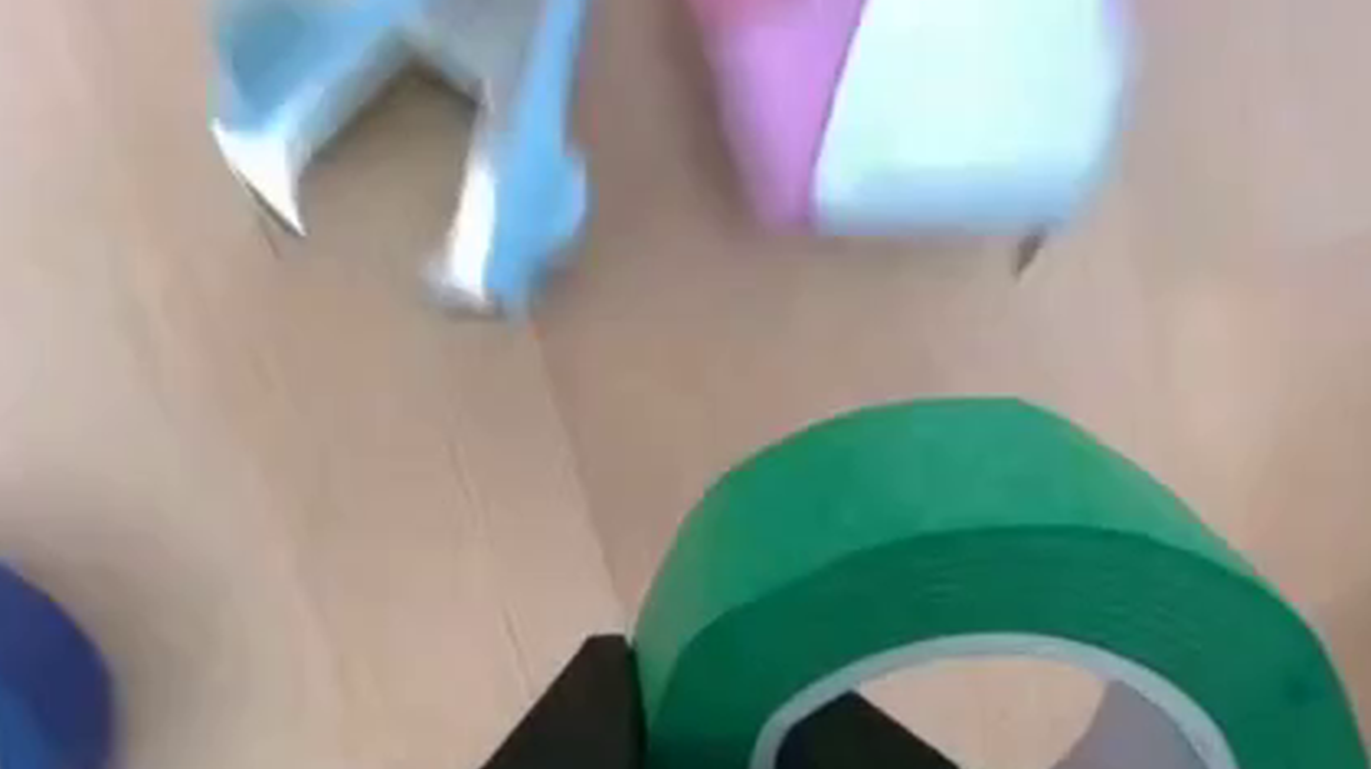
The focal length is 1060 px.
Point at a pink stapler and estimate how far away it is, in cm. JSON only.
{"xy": [914, 37], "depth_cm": 12.6}
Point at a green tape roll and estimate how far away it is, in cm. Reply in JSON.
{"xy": [937, 528], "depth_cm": 8.0}
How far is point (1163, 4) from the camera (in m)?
0.16
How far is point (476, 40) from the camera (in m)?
0.14
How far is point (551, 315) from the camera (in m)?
0.17
